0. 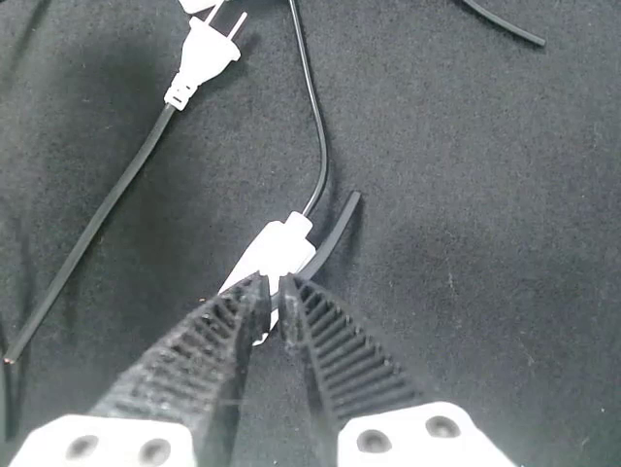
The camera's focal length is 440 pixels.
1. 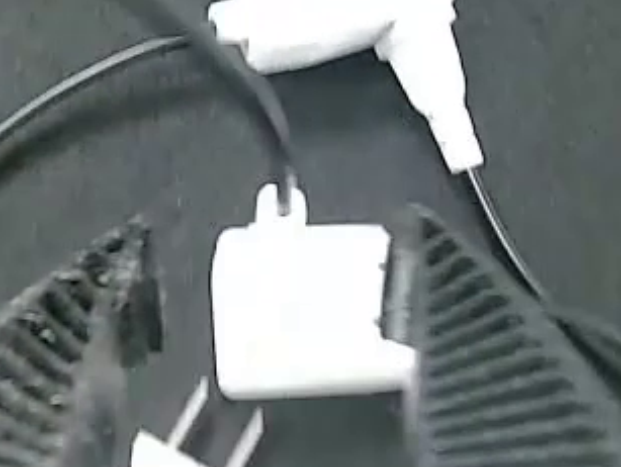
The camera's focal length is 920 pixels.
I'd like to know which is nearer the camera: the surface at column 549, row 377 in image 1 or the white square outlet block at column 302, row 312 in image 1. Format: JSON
{"value": "surface at column 549, row 377 in image 1"}

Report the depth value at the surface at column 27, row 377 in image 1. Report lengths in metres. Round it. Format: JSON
{"value_m": 0.10}

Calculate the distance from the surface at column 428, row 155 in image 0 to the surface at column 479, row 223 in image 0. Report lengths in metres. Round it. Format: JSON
{"value_m": 0.04}

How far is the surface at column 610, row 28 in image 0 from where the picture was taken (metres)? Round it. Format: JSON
{"value_m": 0.20}

